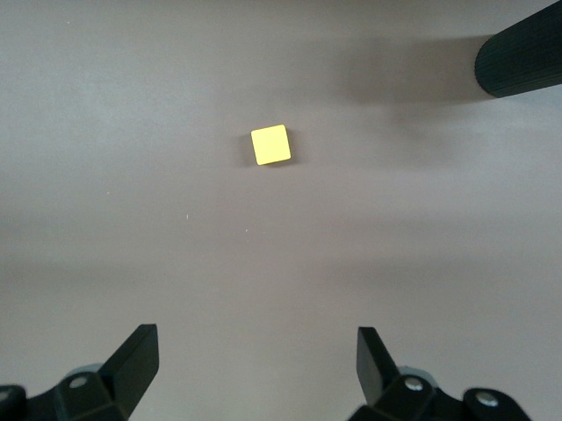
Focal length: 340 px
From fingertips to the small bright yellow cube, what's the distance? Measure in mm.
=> Around 360 mm.
